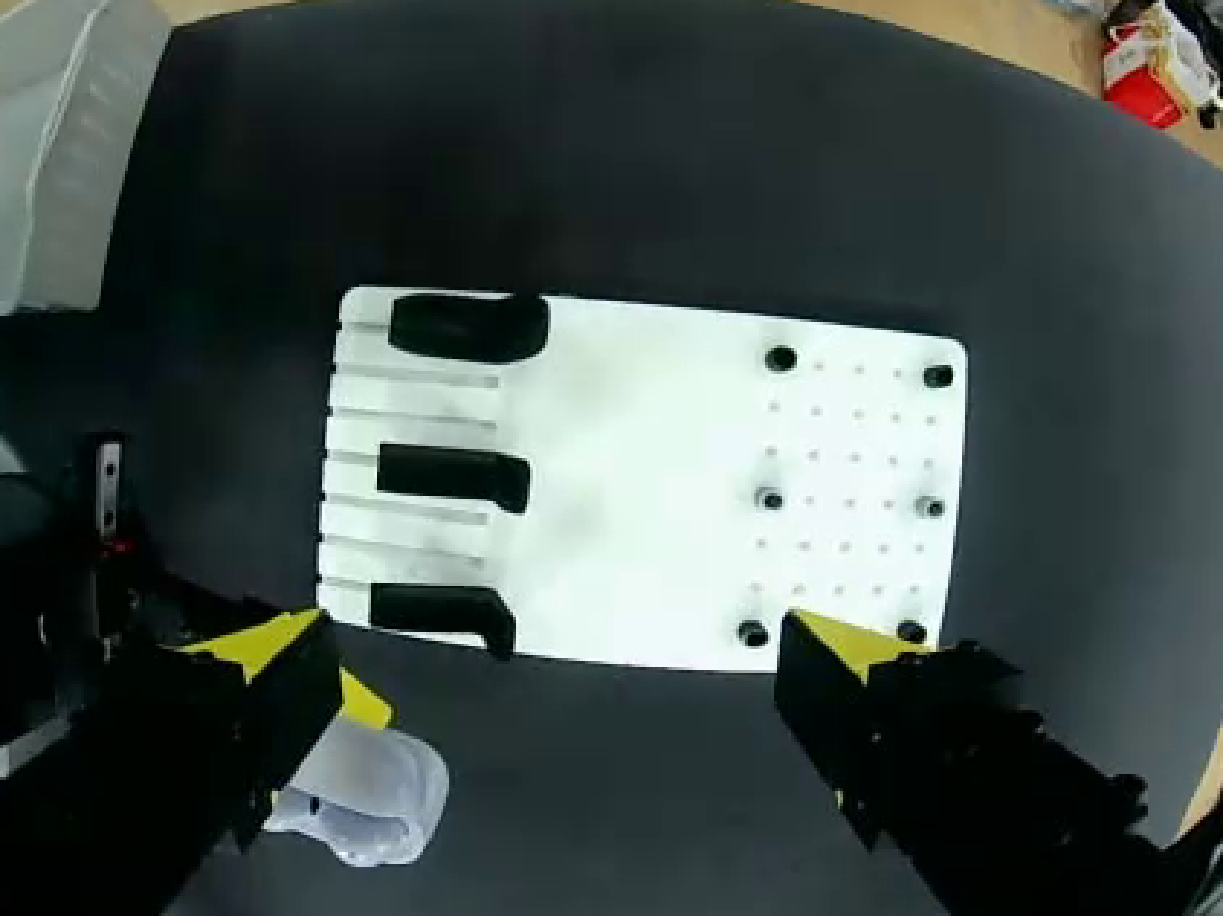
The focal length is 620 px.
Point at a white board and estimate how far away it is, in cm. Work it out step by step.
Position in the image: (650, 418)
Opposite edges: (624, 661), (657, 309)
Apparent size = √((657 − 624)² + (661 − 309)²) = 354 px
True size ≈ 15.4 cm
Depth = focal length × true size / apparent size = 620 × 15.4 / 354 = 27.0 cm
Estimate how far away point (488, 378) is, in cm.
26.2
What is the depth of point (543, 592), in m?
0.256
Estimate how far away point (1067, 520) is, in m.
0.247
